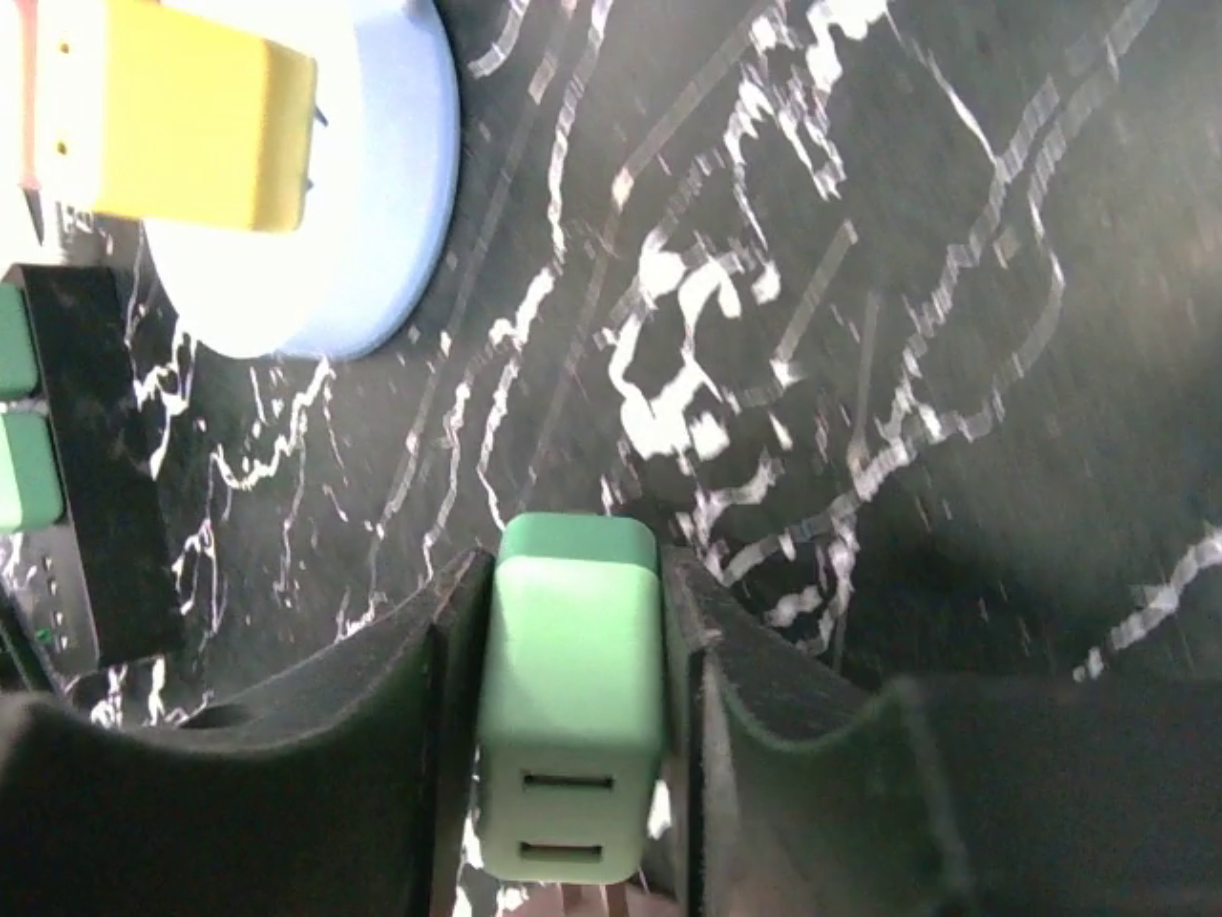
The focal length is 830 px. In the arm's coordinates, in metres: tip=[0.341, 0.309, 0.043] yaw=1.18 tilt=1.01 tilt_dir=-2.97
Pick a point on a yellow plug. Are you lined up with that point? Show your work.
Yellow plug: pixel (172, 96)
Spot straight below the gripper: (662, 544)
Error right in the picture ~ -0.069 m
Error up in the picture ~ 0.088 m
Picture right, in the arm's axes = (cos(yaw), sin(yaw)) = (cos(1.18), sin(1.18)) = (0.381, 0.925)
Picture up, in the arm's axes = (-sin(yaw), cos(yaw)) = (-0.925, 0.381)
Move = error right * picture right + error up * picture up = -0.069 * (0.381, 0.925) + 0.088 * (-0.925, 0.381) = (-0.108, -0.030) m
New position = tip + move = (0.341, 0.309) + (-0.108, -0.030) = (0.233, 0.279) m
Distance to move = sqrt((-0.108)**2 + (-0.030)**2) = 0.112 m
Lined up (within 0.02 m)? 0.112 >= 0.02, so no
